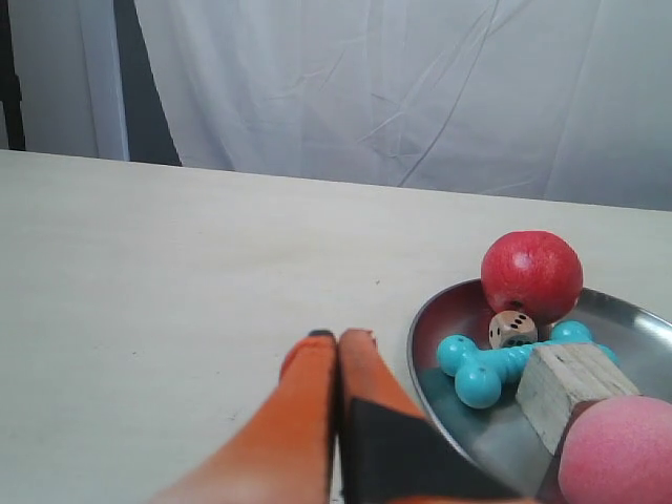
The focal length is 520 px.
The distance between the lens and the surface at column 352, row 200 is 25.6 inches.
The camera depth at the surface at column 113, row 101 is 37.4 inches.
Measured from the camera, the surface at column 384, row 397 is 3.4 inches away.
Measured from the camera, the surface at column 503, row 232 is 24.1 inches away.
The camera's distance to the surface at column 35, row 422 comes out to 12.7 inches.
